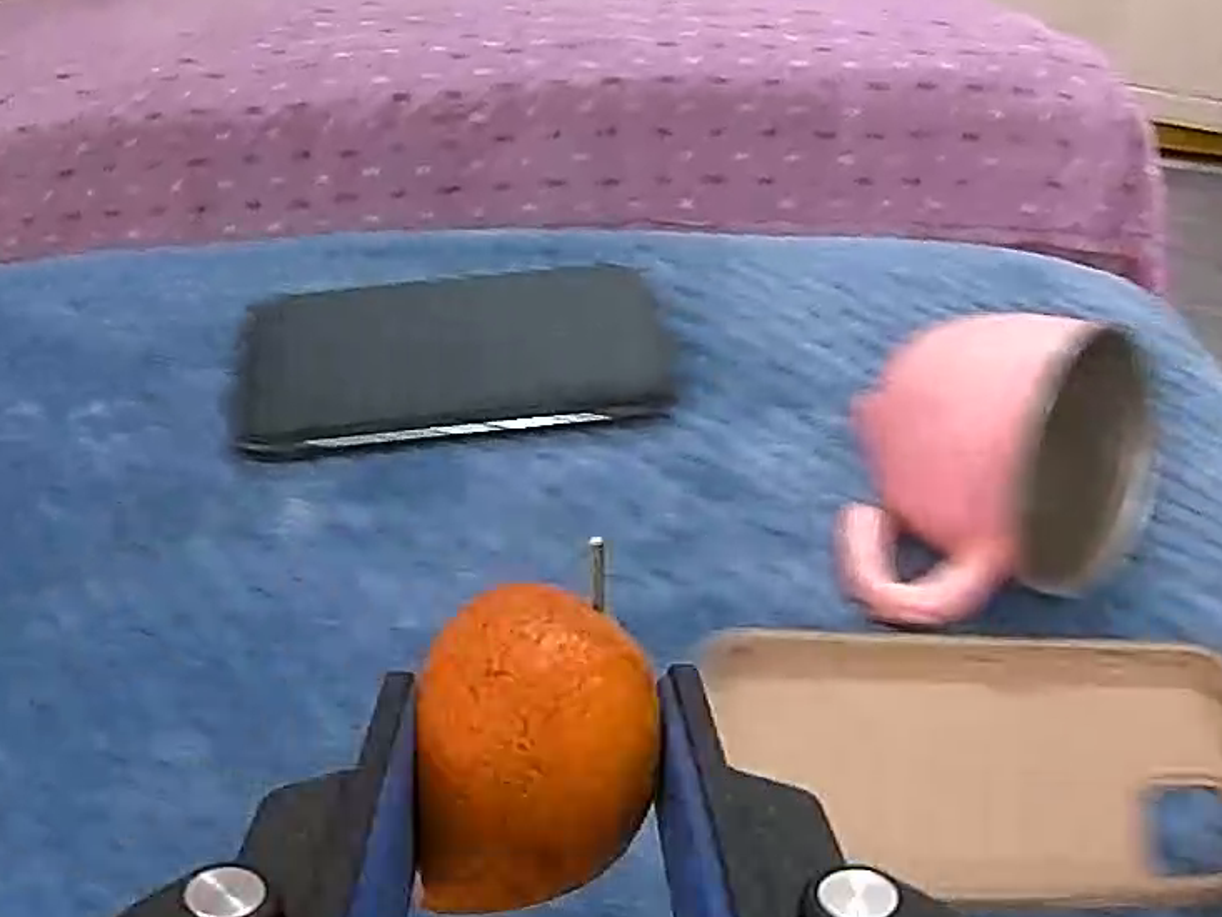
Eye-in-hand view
Operator: If the dark phone is going to bump into the pink mug by moving sideways, it has to move which way in the picture, right or left?
Robot: right
Operator: If the dark phone and the pink mug traded places, would the pink mug end up to the left or right of the dark phone?
Robot: left
